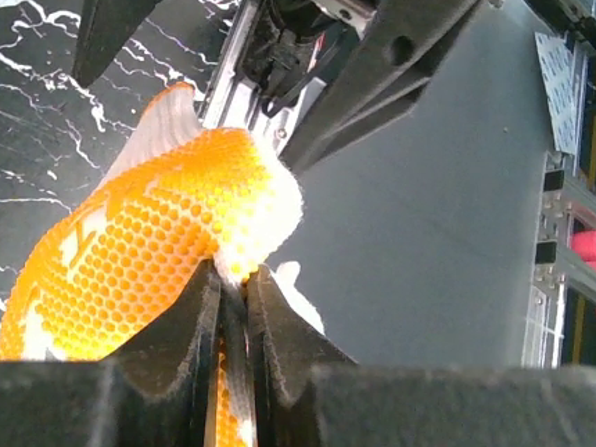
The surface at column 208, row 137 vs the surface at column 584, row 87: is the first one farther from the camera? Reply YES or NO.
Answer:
NO.
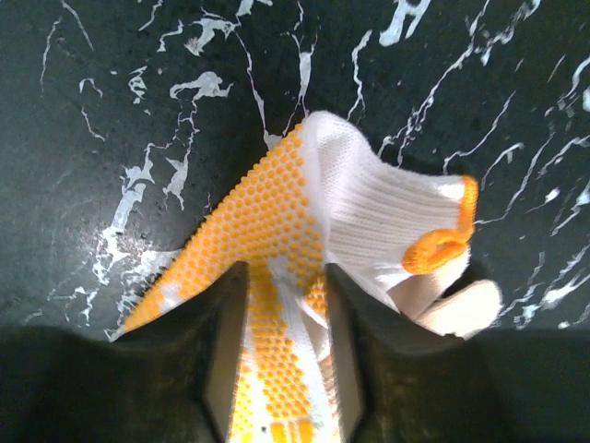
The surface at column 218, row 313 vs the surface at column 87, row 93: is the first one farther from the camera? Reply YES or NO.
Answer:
NO.
